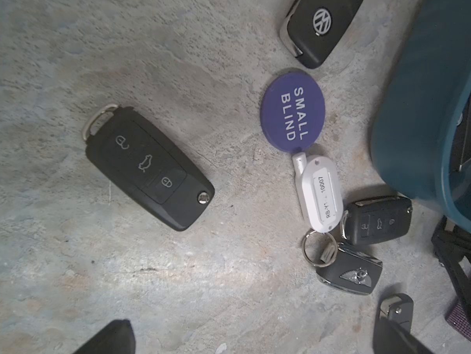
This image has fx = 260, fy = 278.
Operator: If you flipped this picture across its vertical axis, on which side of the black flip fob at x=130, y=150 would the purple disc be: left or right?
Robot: left
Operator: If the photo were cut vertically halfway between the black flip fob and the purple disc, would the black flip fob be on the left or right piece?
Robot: left
